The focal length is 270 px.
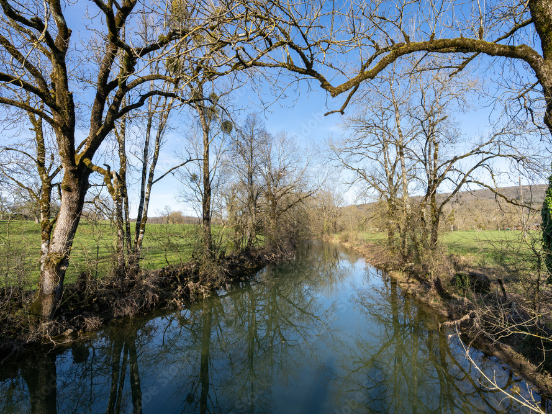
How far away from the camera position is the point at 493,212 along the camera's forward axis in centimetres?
818

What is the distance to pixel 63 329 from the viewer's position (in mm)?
6601

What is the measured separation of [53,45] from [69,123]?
1444mm

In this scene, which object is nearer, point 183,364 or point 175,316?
point 183,364

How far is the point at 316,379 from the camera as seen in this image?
5.55 m

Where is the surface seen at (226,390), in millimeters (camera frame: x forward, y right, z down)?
(5299, -970, 3617)

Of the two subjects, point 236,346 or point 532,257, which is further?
point 236,346

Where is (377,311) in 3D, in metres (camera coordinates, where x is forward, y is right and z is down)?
(9.53, 3.68, 3.81)

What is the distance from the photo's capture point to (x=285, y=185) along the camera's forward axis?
2036cm

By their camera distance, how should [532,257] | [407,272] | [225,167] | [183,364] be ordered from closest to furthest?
[532,257], [183,364], [407,272], [225,167]

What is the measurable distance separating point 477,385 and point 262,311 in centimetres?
665

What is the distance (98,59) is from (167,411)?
287 inches

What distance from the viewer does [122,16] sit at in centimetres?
539

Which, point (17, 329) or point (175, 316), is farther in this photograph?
point (175, 316)

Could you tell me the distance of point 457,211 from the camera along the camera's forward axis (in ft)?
34.0

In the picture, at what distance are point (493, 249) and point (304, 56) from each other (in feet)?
17.7

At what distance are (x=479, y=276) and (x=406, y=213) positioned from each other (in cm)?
352

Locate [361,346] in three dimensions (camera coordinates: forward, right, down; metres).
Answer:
(7.02, 2.29, 3.73)

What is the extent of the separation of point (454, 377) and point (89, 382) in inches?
293

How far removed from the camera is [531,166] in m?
6.36

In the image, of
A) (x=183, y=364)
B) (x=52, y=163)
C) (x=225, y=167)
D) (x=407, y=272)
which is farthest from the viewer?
(x=225, y=167)

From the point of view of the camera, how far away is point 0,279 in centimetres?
609

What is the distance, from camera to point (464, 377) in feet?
17.9
